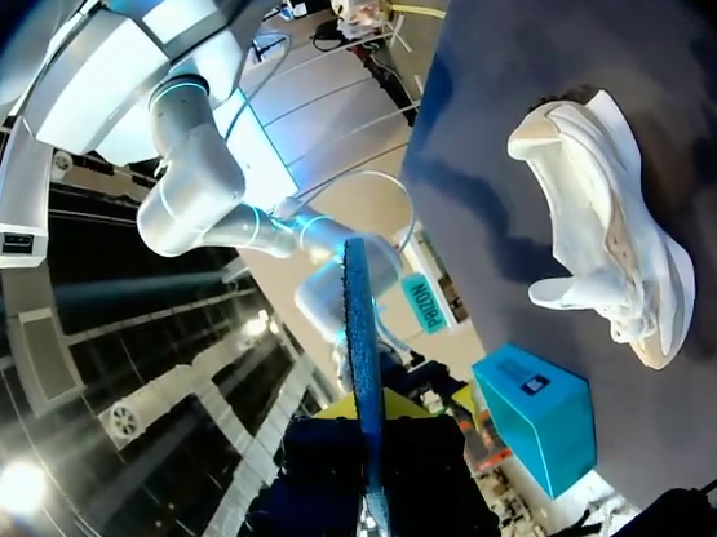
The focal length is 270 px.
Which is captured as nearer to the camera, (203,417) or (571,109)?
(571,109)

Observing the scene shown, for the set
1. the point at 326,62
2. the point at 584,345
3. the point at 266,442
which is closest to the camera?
the point at 584,345

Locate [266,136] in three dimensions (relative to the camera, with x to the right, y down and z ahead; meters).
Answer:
(-0.628, -0.900, 1.626)

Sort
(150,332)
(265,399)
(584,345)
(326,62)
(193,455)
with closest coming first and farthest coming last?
(584,345) → (326,62) → (193,455) → (150,332) → (265,399)

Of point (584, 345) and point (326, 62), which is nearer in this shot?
point (584, 345)

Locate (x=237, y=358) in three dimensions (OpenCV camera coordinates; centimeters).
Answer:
(-285.5, 203.7, 567.1)

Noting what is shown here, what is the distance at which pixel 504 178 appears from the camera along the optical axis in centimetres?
38.6

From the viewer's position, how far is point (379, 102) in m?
2.156

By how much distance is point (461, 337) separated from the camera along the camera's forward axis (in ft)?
8.074

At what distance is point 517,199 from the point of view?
0.380 meters

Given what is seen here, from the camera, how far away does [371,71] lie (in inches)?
83.20

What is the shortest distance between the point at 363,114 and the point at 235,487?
20.278 feet

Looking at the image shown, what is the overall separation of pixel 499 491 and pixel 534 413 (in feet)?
26.269

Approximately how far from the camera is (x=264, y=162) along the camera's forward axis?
1.714 metres

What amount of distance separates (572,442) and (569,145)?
0.544 m

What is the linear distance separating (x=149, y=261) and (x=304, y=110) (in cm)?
461.8

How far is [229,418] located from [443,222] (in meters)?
5.702

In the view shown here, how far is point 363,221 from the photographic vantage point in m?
2.208

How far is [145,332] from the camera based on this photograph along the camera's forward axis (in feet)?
12.128

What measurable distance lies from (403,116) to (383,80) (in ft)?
1.435

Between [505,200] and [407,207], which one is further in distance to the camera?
[407,207]

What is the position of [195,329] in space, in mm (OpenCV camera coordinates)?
(-3454, 1229, 4925)

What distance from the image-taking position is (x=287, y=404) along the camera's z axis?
6.391 m
